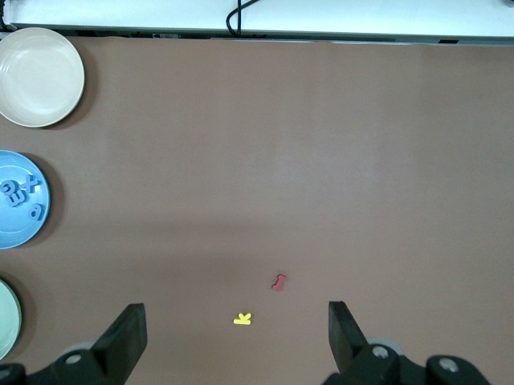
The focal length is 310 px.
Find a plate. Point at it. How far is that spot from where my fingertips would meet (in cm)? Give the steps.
Where the fingertips would meet: at (238, 306), depth: about 16.4 cm
Plate: at (42, 68), depth: about 62.6 cm
Forward = object depth - fingertip depth = 62.6 - 16.4 = 46.2 cm
Right of the fingertips: about -43.0 cm
Down from the fingertips: about -31.5 cm
Total distance = sqrt(forward^2 + right^2 + down^2) = sqrt(46.2^2 + (-43.0)^2 + (-31.5)^2) = 70.5 cm
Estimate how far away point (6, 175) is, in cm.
62.2
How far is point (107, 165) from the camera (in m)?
0.62
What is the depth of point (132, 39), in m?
0.62
